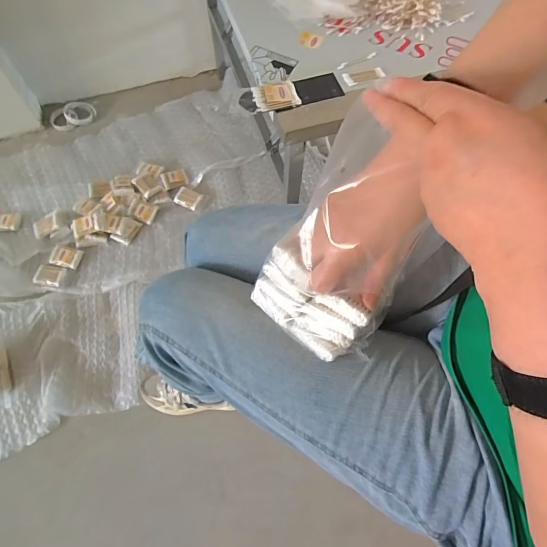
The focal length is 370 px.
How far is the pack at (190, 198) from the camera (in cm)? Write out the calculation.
Edges: (176, 193), (200, 203)
Real size ≈ 7.7 cm
Apparent size = √((200 − 176)² + (203 − 193)²) = 26 px
Distance = focal length × real size ÷ apparent size = 370 × 7.7 ÷ 26 = 109.6 cm
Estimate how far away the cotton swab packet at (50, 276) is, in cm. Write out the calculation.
Edges: (35, 273), (63, 279)
Real size ≈ 7.8 cm
Apparent size = √((63 − 35)² + (279 − 273)²) = 29 px
Distance = focal length × real size ÷ apparent size = 370 × 7.8 ÷ 29 = 99.5 cm
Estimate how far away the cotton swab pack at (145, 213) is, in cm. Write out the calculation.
Edges: (135, 207), (155, 217)
Real size ≈ 6.5 cm
Apparent size = √((155 − 135)² + (217 − 207)²) = 22 px
Distance = focal length × real size ÷ apparent size = 370 × 6.5 ÷ 22 = 109.3 cm
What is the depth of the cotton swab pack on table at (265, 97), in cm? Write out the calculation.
Edges: (237, 102), (297, 94)
Real size ≈ 10.6 cm
Apparent size = √((297 − 237)² + (102 − 94)²) = 61 px
Distance = focal length × real size ÷ apparent size = 370 × 10.6 ÷ 61 = 64.3 cm
